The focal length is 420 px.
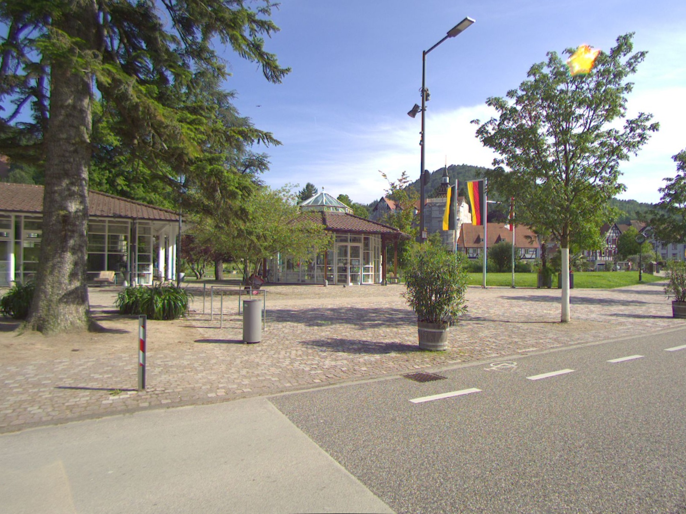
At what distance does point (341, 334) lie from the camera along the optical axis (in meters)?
8.75

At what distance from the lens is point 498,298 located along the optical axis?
17.1 meters

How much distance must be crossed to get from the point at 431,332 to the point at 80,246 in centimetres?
722

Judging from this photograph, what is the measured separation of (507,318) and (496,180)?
3704 mm

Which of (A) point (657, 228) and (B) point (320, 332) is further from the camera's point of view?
(A) point (657, 228)

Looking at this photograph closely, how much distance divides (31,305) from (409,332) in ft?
24.5

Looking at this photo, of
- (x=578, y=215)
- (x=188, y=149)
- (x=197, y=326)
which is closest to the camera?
(x=188, y=149)

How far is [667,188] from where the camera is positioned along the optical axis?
65.6ft

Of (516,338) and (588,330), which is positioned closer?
(516,338)

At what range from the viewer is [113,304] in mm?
11914

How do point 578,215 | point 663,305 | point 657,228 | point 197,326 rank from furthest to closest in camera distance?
point 657,228 → point 663,305 → point 578,215 → point 197,326

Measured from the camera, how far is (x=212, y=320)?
33.4 ft

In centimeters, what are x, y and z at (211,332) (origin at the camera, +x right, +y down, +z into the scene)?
(-272, 149, 872)

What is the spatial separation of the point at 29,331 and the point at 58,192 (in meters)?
2.58

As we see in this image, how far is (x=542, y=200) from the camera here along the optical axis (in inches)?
418

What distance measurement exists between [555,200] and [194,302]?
36.3 feet

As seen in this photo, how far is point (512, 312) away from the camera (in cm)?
1297

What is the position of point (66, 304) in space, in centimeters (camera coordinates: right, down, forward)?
(-536, 88, 821)

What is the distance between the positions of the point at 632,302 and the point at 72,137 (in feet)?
64.0

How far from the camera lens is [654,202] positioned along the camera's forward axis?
1949 cm

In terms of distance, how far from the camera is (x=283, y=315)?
1111 centimetres

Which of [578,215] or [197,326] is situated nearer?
[197,326]

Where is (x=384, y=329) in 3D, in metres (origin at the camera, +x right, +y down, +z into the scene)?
(0.96, 1.60, 9.71)
